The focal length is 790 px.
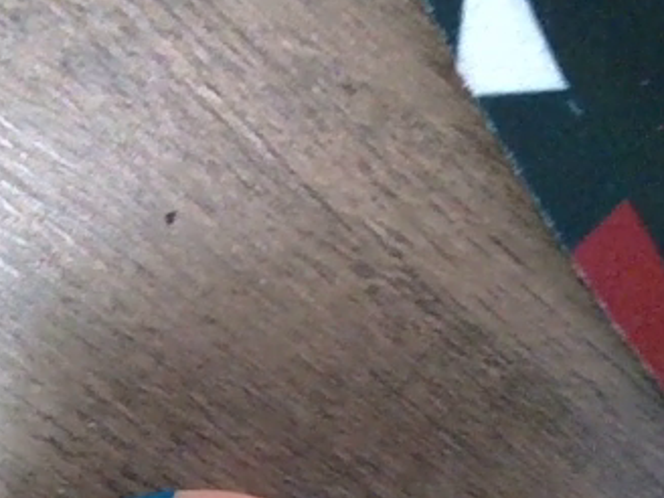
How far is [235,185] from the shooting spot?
0.280 feet

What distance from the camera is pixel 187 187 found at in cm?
8.5

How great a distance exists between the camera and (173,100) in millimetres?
84

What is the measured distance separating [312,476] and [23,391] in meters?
0.035

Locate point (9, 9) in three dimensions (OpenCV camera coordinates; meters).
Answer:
(-0.033, -0.025, 0.081)

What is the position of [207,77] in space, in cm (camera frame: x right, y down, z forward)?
(-1.3, -1.8, 8.3)

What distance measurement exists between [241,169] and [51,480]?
0.043m

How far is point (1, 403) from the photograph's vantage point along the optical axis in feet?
0.286

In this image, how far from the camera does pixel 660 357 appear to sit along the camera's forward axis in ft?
0.293

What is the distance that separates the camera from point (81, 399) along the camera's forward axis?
0.088 metres

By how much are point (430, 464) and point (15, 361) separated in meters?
0.049

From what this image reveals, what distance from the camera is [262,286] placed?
3.44 inches

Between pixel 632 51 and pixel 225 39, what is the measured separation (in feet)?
0.135

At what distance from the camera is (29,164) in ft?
0.274

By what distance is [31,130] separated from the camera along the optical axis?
0.272 feet

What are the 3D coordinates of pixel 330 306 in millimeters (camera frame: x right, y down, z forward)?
(0, 7, 88)

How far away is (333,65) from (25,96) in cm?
3.2
